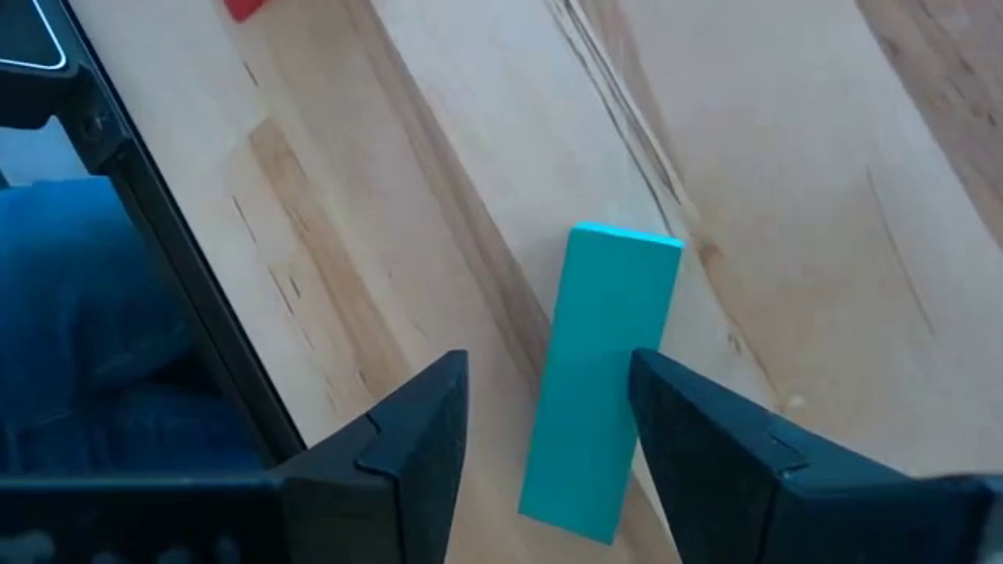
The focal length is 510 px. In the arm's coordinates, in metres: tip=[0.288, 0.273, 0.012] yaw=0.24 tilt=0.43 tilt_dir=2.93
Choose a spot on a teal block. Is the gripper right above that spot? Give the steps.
Teal block: at (604, 376)
Where the gripper would land: (568, 362)
Offset right in the picture ≈ 0.009 m
Offset up in the picture ≈ -0.003 m
Picture right, in the arm's axes = (cos(yaw), sin(yaw)) = (cos(0.24), sin(0.24)) = (0.971, 0.238)
Picture up, in the arm's axes = (-sin(yaw), cos(yaw)) = (-0.238, 0.971)
Move = offset right · picture right + offset up · picture up = 0.009 · (0.971, 0.238) + (-0.003) · (-0.238, 0.971) = (0.009, -0.001) m
Goal = tip + move = (0.288, 0.273) + (0.009, -0.001) = (0.297, 0.272) m
Distance to move = √(0.009² + (-0.001)²) = 0.009 m
Lined up (within 0.02 m)? 0.009 < 0.02, so yes
